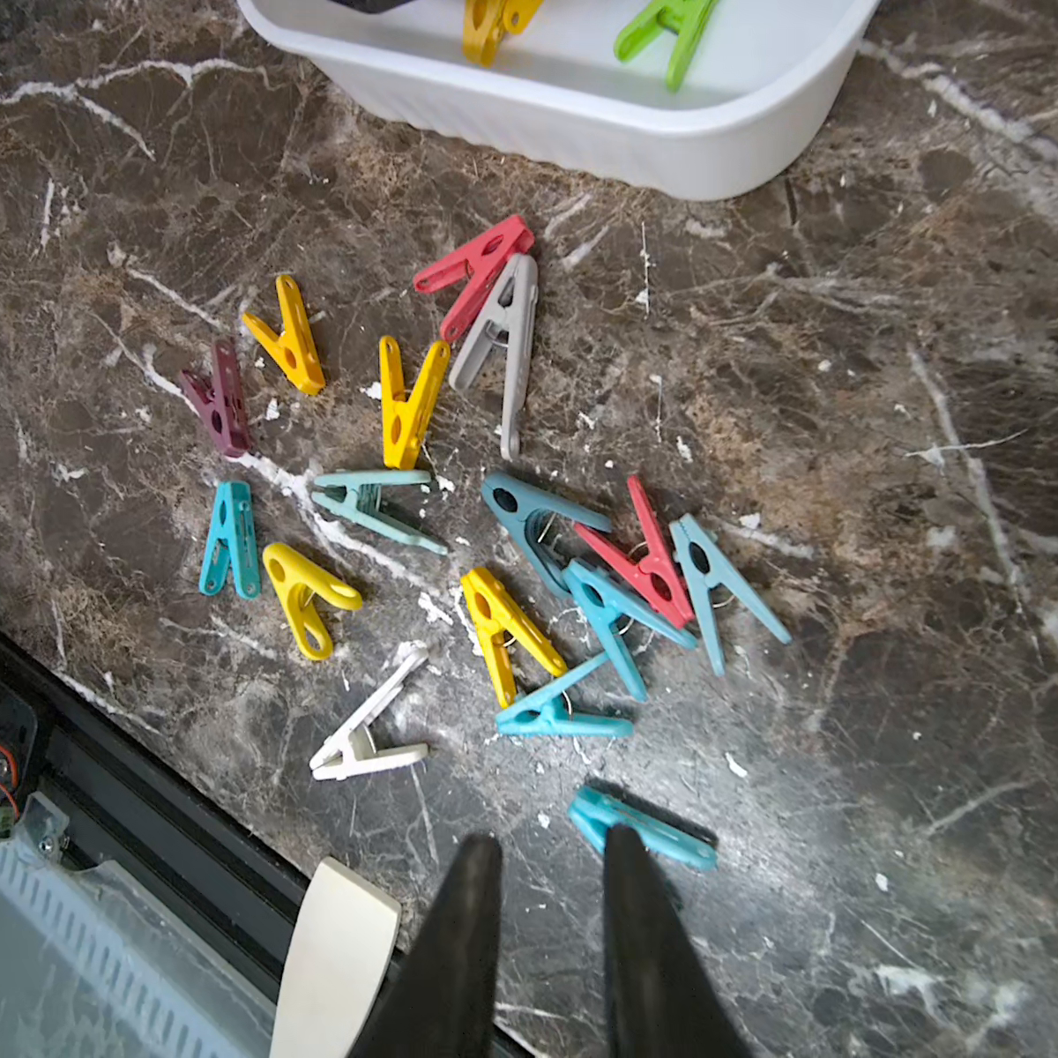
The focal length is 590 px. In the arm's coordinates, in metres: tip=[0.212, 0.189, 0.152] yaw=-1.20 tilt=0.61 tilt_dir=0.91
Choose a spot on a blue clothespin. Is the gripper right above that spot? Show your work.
Blue clothespin: pixel (706, 567)
Where the gripper would land: (679, 686)
Offset right in the picture: about 0.012 m
Offset up in the picture: about 0.044 m
Picture right, in the arm's axes = (cos(yaw), sin(yaw)) = (cos(-1.20), sin(-1.20)) = (0.362, -0.932)
Picture up, in the arm's axes = (-sin(yaw), cos(yaw)) = (0.932, 0.362)
Move = offset right * picture right + offset up * picture up = 0.012 * (0.362, -0.932) + 0.044 * (0.932, 0.362) = (0.045, 0.005) m
Goal = tip + move = (0.212, 0.189) + (0.045, 0.005) = (0.257, 0.194) m
Length of the move = sqrt(0.045^2 + 0.005^2) = 0.045 m
Lined up (within 0.02 m)? 0.045 >= 0.02, so no
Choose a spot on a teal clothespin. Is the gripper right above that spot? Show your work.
Teal clothespin: pixel (348, 494)
Where the gripper would land: (679, 686)
Offset right in the picture: about -0.146 m
Offset up in the picture: about 0.073 m
Picture right, in the arm's axes = (cos(yaw), sin(yaw)) = (cos(-1.20), sin(-1.20)) = (0.362, -0.932)
Picture up, in the arm's axes = (-sin(yaw), cos(yaw)) = (0.932, 0.362)
Move = offset right * picture right + offset up * picture up = -0.146 * (0.362, -0.932) + 0.073 * (0.932, 0.362) = (0.015, 0.162) m
Goal = tip + move = (0.212, 0.189) + (0.015, 0.162) = (0.227, 0.351) m
Length of the move = sqrt(0.015^2 + 0.162^2) = 0.163 m
Lined up (within 0.02 m)? 0.163 >= 0.02, so no
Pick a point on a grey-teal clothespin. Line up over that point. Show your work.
Grey-teal clothespin: pixel (525, 504)
Where the gripper would land: (679, 686)
Offset right in the picture: about -0.058 m
Offset up in the picture: about 0.066 m
Picture right, in the arm's axes = (cos(yaw), sin(yaw)) = (cos(-1.20), sin(-1.20)) = (0.362, -0.932)
Picture up, in the arm's axes = (-sin(yaw), cos(yaw)) = (0.932, 0.362)
Move = offset right * picture right + offset up * picture up = -0.058 * (0.362, -0.932) + 0.066 * (0.932, 0.362) = (0.041, 0.078) m
Goal = tip + move = (0.212, 0.189) + (0.041, 0.078) = (0.253, 0.267) m
Length of the move = sqrt(0.041^2 + 0.078^2) = 0.088 m
Lined up already (within 0.02 m)? 0.088 >= 0.02, so no
